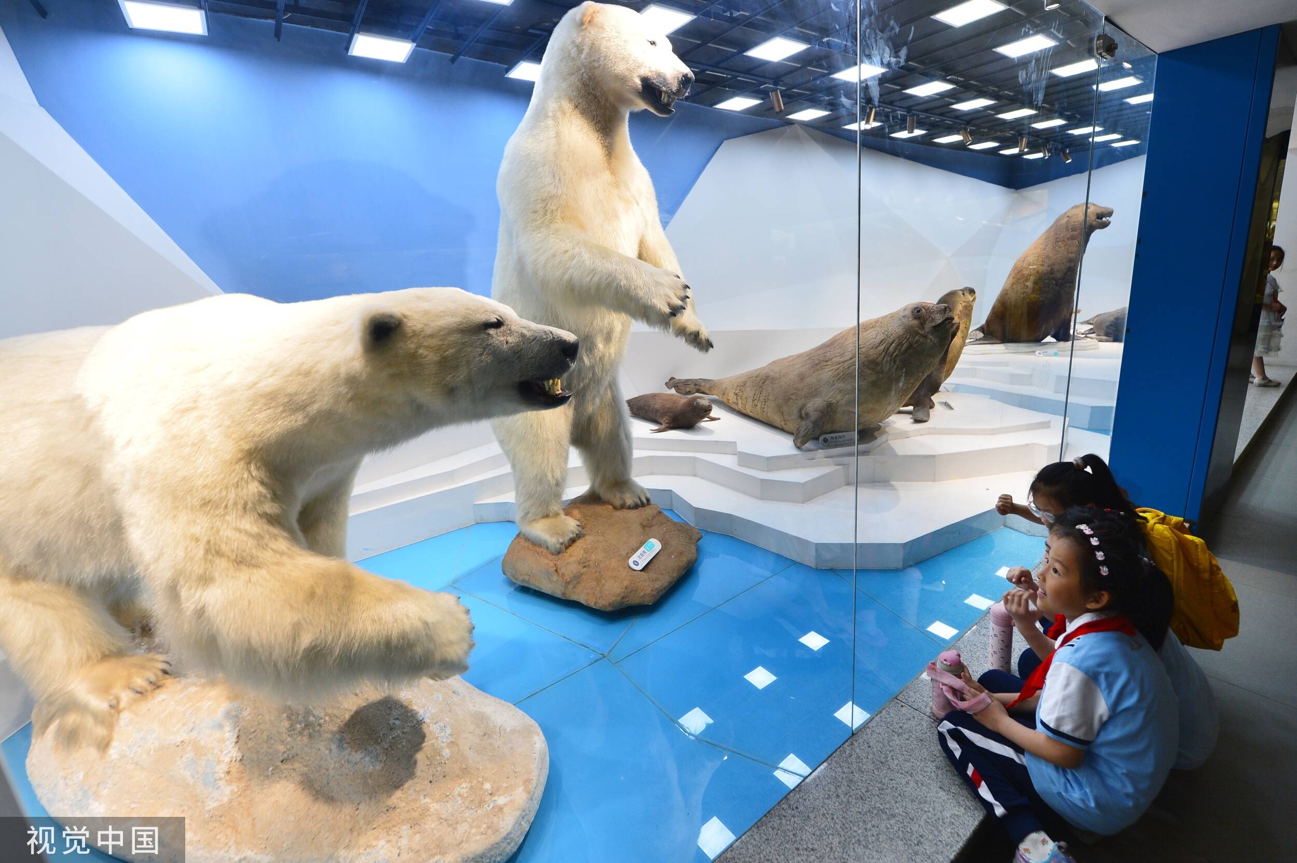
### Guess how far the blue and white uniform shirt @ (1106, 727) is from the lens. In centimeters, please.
135.2 cm.

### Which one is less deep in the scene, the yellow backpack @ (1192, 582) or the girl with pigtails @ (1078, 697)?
The girl with pigtails.

